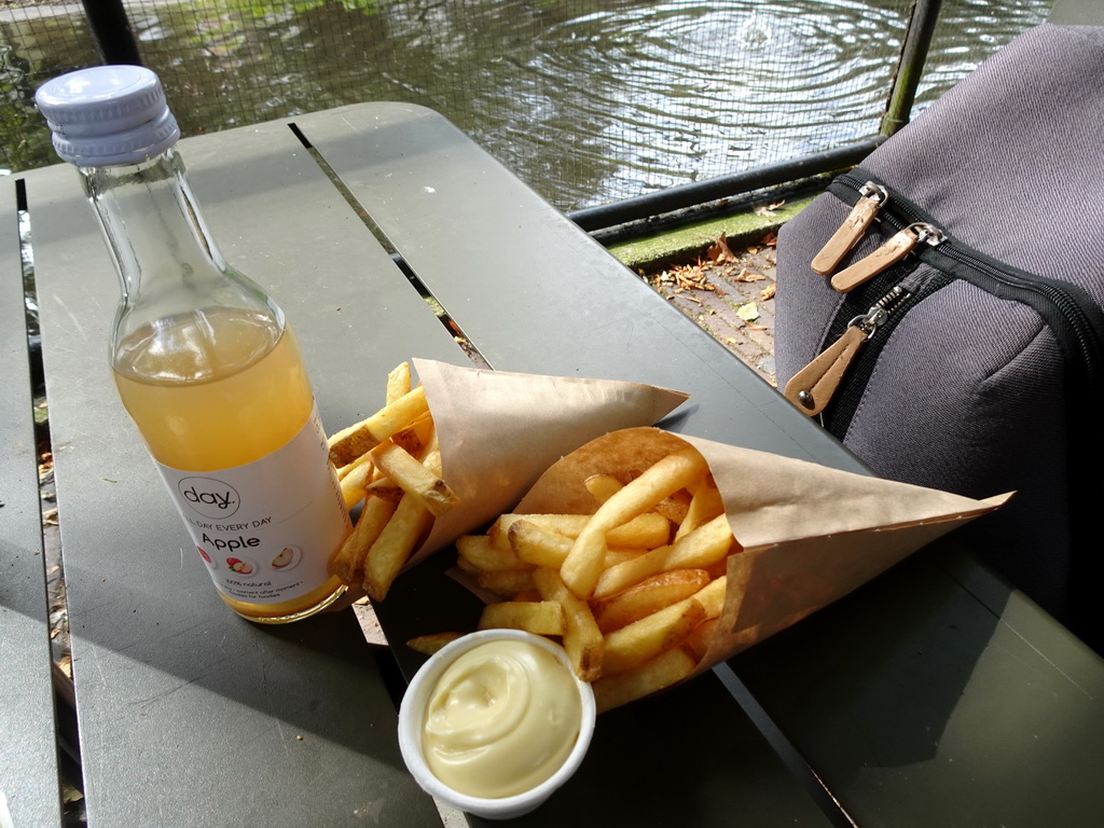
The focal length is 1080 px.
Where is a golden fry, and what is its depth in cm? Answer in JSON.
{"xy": [576, 523], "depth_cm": 37.6}
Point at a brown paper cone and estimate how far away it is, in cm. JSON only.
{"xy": [776, 524], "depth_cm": 34.2}
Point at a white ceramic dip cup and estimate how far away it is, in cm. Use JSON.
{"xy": [418, 720], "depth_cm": 32.8}
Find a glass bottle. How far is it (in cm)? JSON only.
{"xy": [203, 357], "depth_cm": 33.8}
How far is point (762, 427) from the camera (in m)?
0.473
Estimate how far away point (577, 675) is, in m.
0.331
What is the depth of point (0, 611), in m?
0.407
